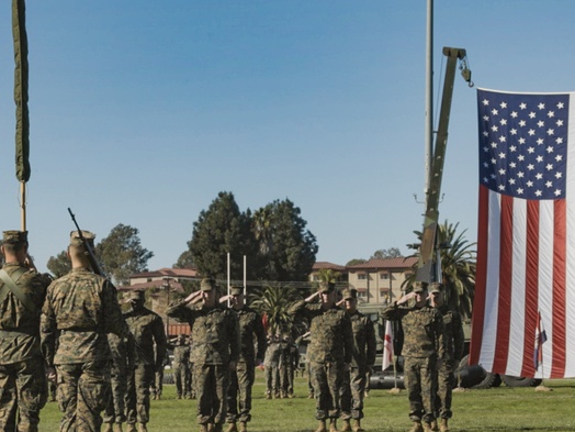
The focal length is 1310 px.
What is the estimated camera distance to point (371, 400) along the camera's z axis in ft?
101

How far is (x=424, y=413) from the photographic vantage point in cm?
1897

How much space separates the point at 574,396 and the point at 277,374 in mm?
8106

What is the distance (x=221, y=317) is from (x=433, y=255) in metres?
7.95

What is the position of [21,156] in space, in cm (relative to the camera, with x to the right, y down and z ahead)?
(-338, -75, 1661)

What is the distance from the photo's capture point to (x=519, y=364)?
2306 centimetres

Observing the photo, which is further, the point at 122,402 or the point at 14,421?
the point at 122,402

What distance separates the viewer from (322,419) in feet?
60.5

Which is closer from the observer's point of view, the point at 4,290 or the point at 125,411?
the point at 4,290

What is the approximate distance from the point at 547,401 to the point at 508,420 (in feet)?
25.0

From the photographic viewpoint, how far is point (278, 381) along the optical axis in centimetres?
3545

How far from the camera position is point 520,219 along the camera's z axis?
923 inches

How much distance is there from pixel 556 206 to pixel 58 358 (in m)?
13.8

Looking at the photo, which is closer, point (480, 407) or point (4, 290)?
point (4, 290)

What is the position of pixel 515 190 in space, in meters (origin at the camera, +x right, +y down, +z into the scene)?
(4.10, -0.45, 23.58)

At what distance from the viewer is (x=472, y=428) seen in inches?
776

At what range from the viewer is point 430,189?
25.5 metres

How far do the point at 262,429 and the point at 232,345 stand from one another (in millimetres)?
2897

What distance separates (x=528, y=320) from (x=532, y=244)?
135 centimetres

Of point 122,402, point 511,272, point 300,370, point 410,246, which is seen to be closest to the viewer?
point 122,402

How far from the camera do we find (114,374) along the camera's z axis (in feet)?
64.3

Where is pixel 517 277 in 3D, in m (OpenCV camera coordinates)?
(4.08, 1.09, 23.22)

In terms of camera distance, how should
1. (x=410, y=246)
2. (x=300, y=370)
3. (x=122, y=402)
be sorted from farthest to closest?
1. (x=300, y=370)
2. (x=410, y=246)
3. (x=122, y=402)
